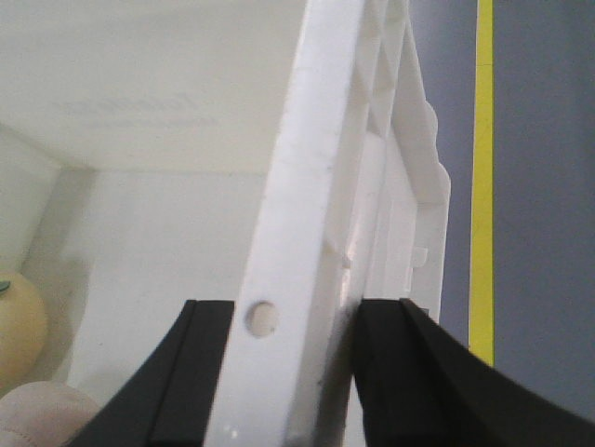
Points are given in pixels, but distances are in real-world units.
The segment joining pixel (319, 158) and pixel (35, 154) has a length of 43.6 cm.
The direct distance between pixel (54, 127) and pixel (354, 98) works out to 35.0 cm.
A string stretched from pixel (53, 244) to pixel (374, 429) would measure 40.2 cm.
